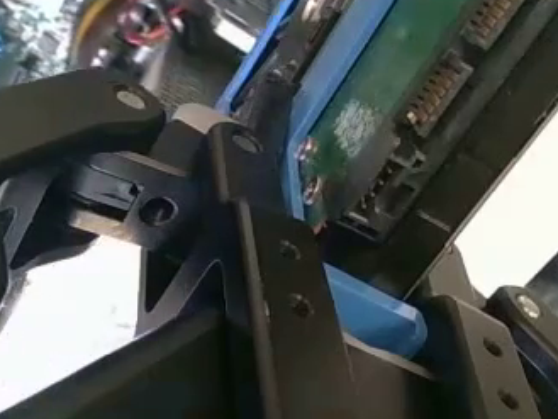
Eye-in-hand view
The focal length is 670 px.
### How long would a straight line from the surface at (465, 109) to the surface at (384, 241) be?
1.0 inches

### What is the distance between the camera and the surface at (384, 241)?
4.4 inches

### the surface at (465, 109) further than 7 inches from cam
Nope

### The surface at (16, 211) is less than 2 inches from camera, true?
Nope

